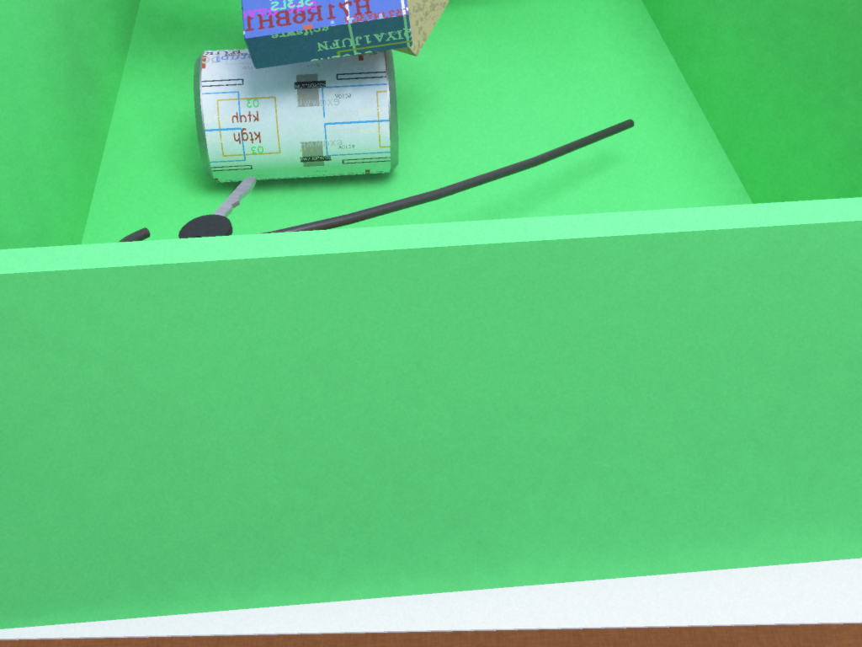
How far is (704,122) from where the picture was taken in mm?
697

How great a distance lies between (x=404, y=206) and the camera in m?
0.54

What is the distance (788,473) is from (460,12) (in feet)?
1.68

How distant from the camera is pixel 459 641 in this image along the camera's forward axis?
116.6cm

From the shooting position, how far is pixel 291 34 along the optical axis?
1.784ft

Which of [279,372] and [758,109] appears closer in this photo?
[279,372]

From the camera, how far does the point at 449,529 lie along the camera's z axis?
410mm

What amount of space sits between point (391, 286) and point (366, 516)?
0.352 feet

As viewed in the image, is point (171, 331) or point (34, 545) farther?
point (34, 545)

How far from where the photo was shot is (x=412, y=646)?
1.16 m

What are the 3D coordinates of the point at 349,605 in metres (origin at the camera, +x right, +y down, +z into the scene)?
(-0.032, 0.110, 0.431)

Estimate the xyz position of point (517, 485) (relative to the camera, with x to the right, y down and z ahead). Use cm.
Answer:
(3.1, 5.8, 39.7)

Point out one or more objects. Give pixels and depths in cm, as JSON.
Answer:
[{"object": "can", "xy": [295, 116], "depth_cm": 60.2}]

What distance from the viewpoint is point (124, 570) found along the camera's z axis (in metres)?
0.41

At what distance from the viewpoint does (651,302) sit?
34.6 centimetres

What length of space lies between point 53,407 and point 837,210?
0.825 feet

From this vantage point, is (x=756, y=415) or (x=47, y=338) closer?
(x=47, y=338)

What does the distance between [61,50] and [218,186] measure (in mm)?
113
